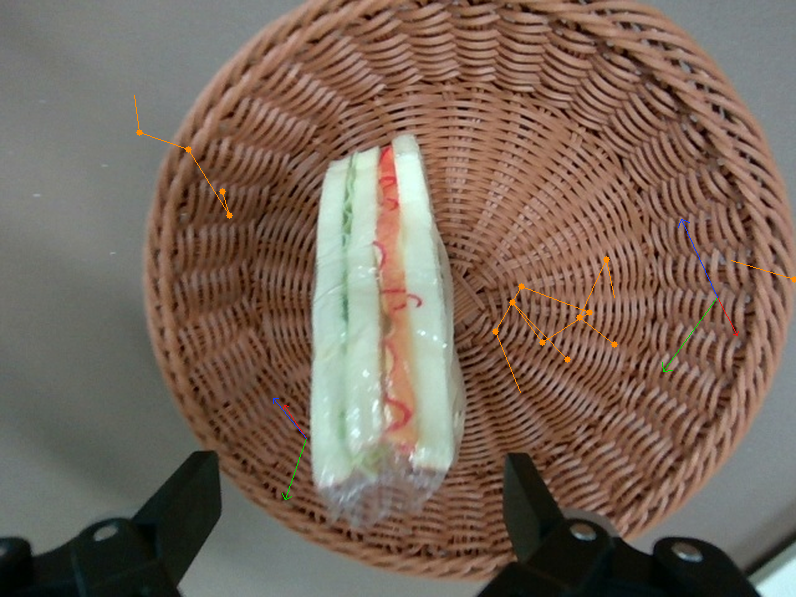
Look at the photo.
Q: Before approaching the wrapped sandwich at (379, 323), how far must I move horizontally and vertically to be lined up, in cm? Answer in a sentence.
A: I'd say 0.4 cm to the right and 4.2 cm up.
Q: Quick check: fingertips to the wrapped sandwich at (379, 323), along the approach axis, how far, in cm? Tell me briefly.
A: 2.4 cm.
